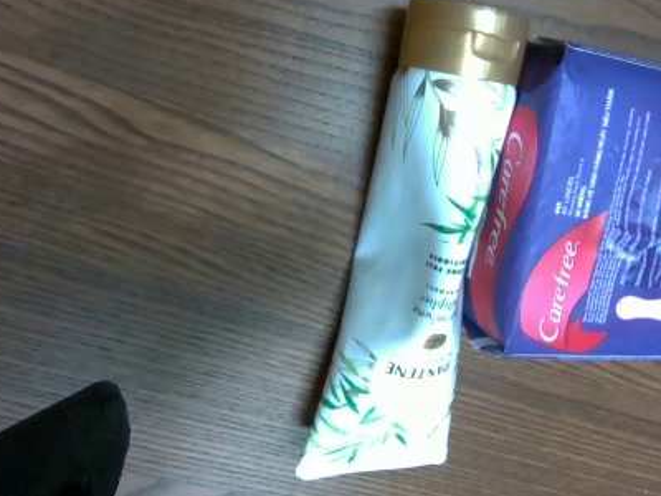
Query: In image terms, is the needed movement of the packet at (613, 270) to the left or to the right to align it with the gripper?
Result: left
Query: quick one: does the tube move right or left to get to the packet?
Result: right
Query: In the image, should the packet move up or down to reach the tube?
Result: down
